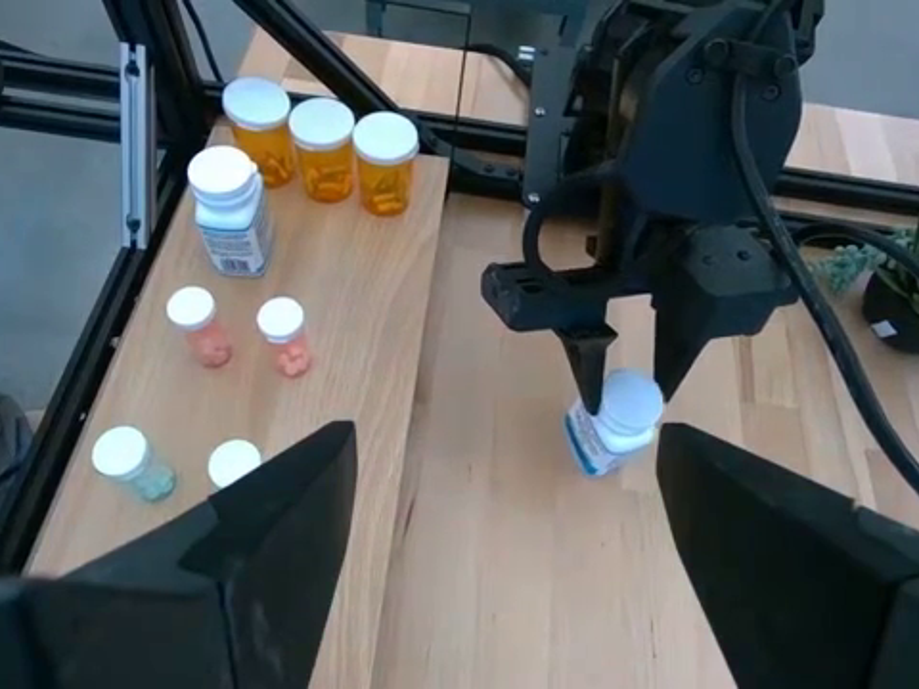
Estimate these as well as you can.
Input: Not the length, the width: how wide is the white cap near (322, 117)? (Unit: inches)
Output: 1.7
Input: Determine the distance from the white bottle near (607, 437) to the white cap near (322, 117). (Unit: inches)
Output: 11.4
